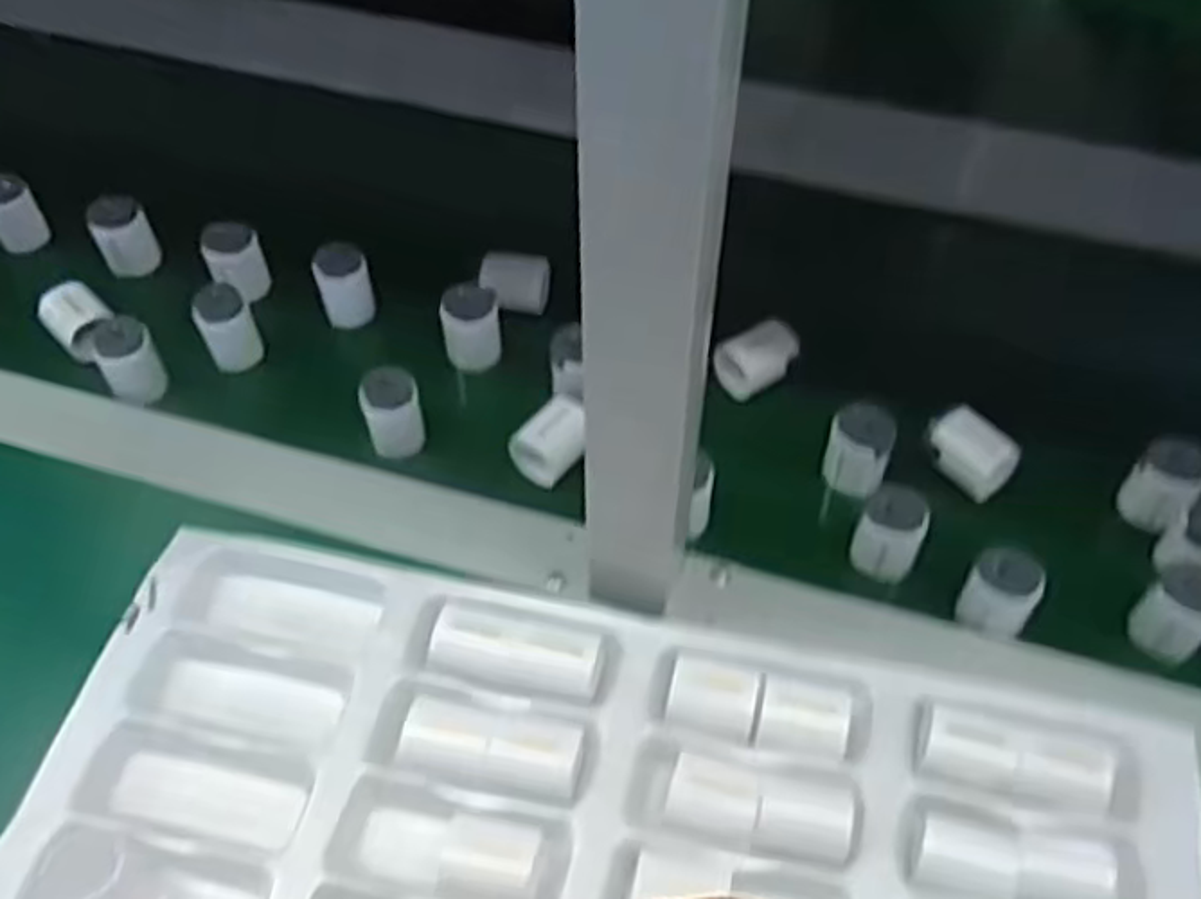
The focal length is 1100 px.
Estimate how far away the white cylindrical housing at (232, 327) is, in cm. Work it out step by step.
Endpoints: (206, 284), (249, 369)
Real span ≈ 5.3 cm
Span in pixels = √((249 − 206)² + (369 − 284)²) = 95 px
Depth = focal length × real span ÷ span in pixels = 1100 × 5.3 ÷ 95 = 61.4 cm
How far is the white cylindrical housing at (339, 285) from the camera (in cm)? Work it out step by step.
Endpoints: (334, 240), (353, 329)
Real span ≈ 5.1 cm
Span in pixels = √((353 − 334)² + (329 − 240)²) = 91 px
Depth = focal length × real span ÷ span in pixels = 1100 × 5.1 ÷ 91 = 61.6 cm
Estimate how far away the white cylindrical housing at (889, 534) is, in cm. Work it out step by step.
Endpoints: (908, 487), (871, 578)
Real span ≈ 4.7 cm
Span in pixels = √((908 − 871)² + (578 − 487)²) = 98 px
Depth = focal length × real span ÷ span in pixels = 1100 × 4.7 ÷ 98 = 52.8 cm
